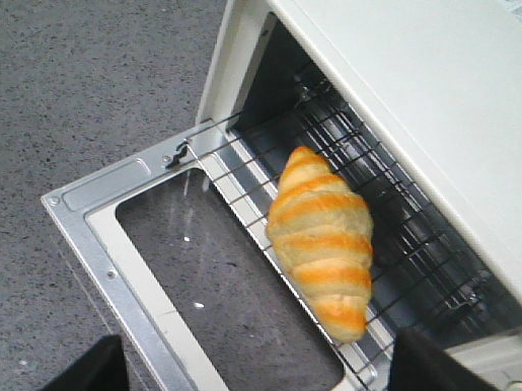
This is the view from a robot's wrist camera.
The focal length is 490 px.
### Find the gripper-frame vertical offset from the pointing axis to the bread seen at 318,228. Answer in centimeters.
down: 5.0 centimeters

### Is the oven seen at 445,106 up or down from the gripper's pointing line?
up

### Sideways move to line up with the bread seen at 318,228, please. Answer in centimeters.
right: 4.1 centimeters

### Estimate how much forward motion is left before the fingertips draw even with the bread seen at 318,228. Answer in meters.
0.231 meters

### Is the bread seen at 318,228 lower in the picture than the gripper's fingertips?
no

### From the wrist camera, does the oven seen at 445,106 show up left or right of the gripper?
right

